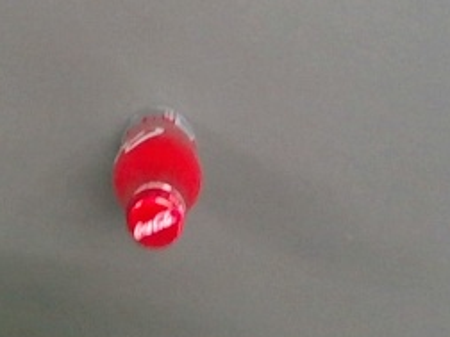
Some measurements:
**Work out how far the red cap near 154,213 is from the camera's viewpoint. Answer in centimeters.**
Looks like 33.3 cm.

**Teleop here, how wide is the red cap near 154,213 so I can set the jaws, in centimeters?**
About 2.8 cm across.

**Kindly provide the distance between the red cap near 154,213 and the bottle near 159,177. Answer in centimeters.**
~3.1 cm

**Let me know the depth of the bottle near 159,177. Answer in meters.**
0.359 m, roughly.

